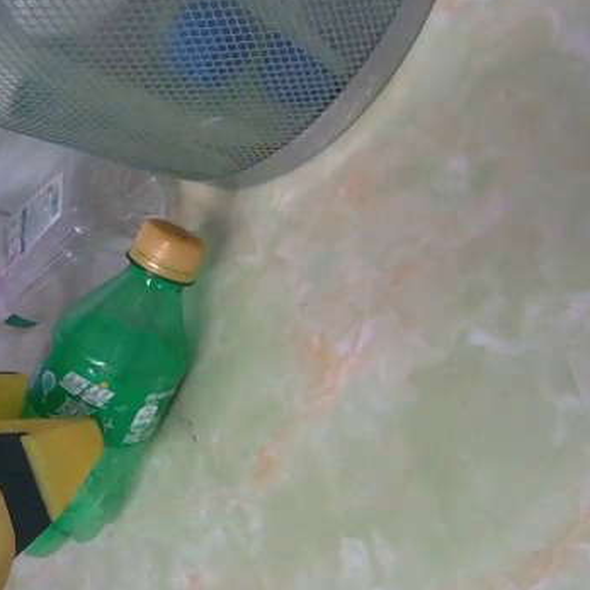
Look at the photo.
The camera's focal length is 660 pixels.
1. Which direction and how far sideways to align the fingertips with the green bottle at (119, 363) in centimetres? Positive means right.
-9.1
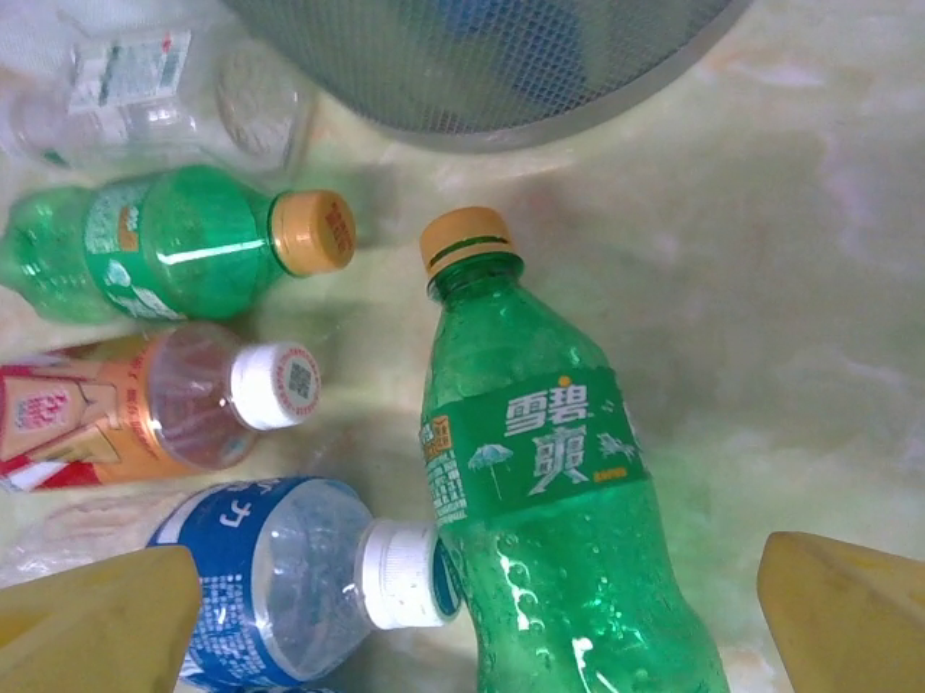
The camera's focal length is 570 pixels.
2. Which direction and how far sideways to align the fingertips with the blue-labelled bottle at (275, 579) in centimetres? Use signs: + is right.
-5.7
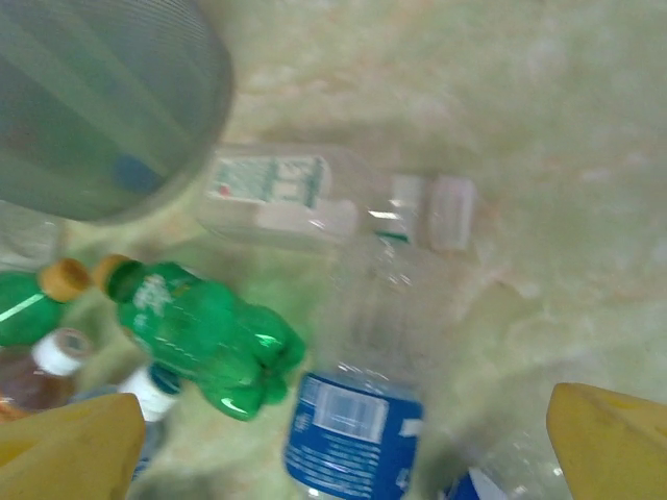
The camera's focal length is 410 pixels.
3. Which direction and how far sideways to align the fingertips with the blue-labelled bottle at (354, 418) in centimetres? Positive means right.
0.6
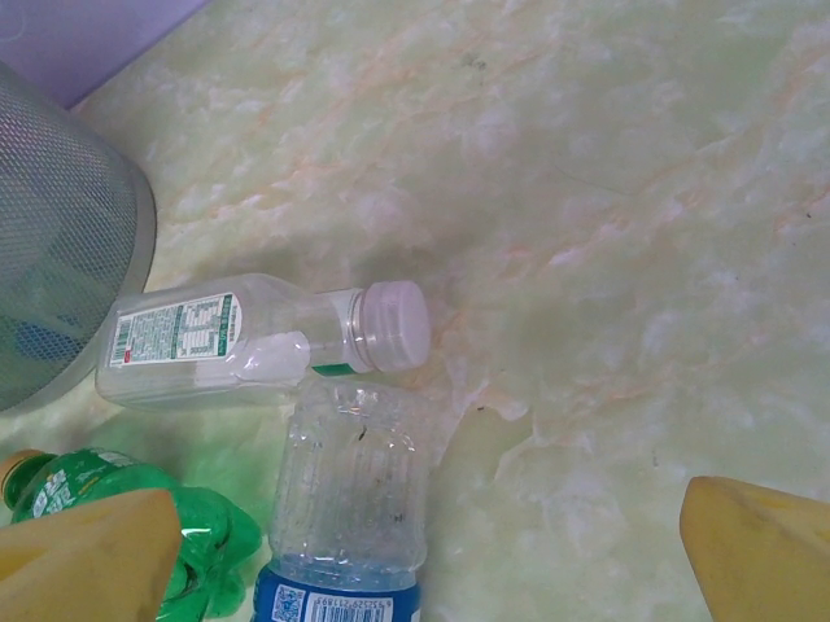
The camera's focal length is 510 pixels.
4. Which direction and how far sideways to align the fingertips with the white-labelled bottle at (247, 340) in centimetres? Positive means right.
-7.7
